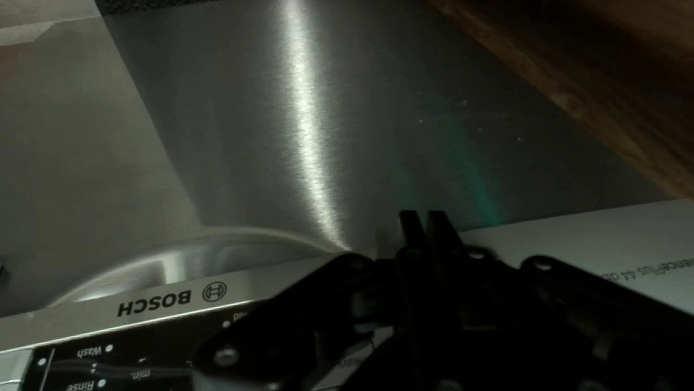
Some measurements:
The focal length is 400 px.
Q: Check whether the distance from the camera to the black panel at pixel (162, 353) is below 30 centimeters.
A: yep
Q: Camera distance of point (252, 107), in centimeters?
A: 37.6 centimeters
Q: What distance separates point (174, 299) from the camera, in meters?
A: 0.192 meters
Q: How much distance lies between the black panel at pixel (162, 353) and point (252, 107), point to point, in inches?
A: 10.0 inches
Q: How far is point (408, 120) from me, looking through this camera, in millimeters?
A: 334 millimeters
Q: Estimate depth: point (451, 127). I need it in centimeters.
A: 31.9 centimeters
